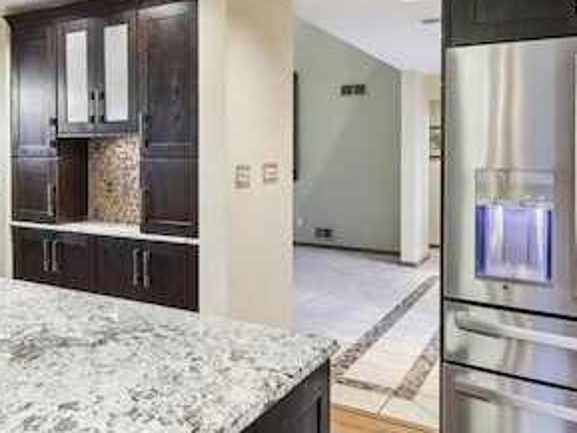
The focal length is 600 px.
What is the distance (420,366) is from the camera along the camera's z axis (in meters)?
4.28

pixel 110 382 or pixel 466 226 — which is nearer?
pixel 110 382

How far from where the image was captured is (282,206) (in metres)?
4.03

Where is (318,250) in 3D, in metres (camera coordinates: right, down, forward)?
(0.36, 0.45, 8.78)

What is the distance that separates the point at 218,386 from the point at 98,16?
3.04 m

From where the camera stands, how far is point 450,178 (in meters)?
2.45

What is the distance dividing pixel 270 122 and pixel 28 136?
5.58ft

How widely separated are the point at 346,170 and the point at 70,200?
5309 millimetres

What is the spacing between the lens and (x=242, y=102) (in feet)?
11.4

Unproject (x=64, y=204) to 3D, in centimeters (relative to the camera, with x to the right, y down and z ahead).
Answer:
(-156, -8, 399)

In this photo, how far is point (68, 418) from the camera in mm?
1087

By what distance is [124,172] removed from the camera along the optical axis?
4.15 m

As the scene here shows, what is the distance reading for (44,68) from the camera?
12.6 feet

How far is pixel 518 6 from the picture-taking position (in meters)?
2.31

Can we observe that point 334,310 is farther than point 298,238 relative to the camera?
No

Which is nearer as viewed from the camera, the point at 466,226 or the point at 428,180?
the point at 466,226

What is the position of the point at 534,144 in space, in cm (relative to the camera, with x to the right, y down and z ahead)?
(83, -26, 231)

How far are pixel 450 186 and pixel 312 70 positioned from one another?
265 inches

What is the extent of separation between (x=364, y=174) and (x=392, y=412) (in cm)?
543

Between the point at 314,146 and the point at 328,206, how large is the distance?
0.89 m

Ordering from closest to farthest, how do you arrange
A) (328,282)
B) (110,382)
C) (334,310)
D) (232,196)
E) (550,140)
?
(110,382) < (550,140) < (232,196) < (334,310) < (328,282)

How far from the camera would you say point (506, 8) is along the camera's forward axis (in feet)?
7.62

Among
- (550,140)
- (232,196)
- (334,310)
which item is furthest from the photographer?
(334,310)
